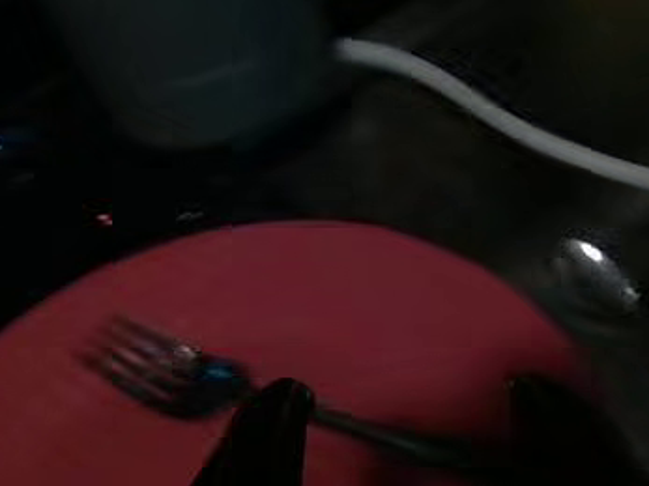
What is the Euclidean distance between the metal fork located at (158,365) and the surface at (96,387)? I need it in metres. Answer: approximately 0.020 metres
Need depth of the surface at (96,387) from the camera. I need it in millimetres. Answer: approximately 234 millimetres
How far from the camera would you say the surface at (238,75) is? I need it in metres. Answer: approximately 0.311 metres
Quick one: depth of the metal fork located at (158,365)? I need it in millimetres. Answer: approximately 233 millimetres
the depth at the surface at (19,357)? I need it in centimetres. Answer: approximately 23.9 centimetres
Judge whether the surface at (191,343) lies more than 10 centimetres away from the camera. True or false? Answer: true
